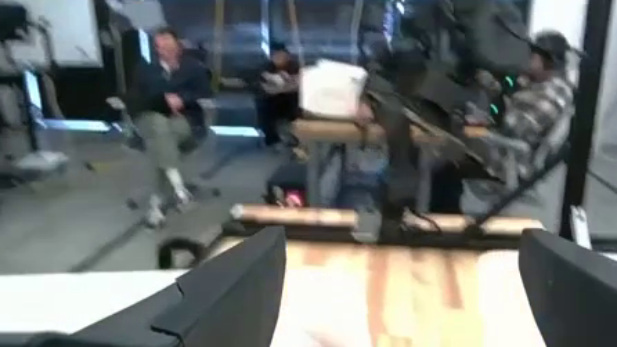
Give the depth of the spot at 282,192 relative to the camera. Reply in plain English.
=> I'd estimate 2555 mm.
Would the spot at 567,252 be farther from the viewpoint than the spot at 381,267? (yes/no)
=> No
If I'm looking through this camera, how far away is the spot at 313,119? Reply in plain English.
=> 2398 mm.
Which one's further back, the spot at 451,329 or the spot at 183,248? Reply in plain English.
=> The spot at 183,248 is the farther one.
